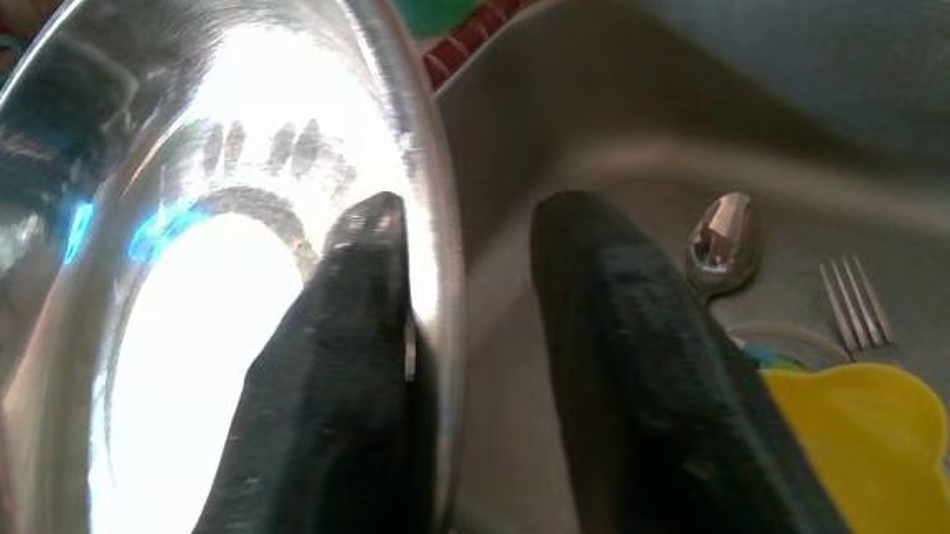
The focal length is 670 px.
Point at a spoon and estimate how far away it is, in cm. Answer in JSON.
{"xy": [723, 239], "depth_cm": 38.8}
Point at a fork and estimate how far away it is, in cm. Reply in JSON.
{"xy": [860, 305], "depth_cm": 34.3}
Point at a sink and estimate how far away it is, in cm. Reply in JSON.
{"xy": [670, 142], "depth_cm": 43.2}
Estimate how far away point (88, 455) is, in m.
0.172
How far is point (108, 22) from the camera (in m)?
0.168
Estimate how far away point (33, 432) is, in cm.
17.7
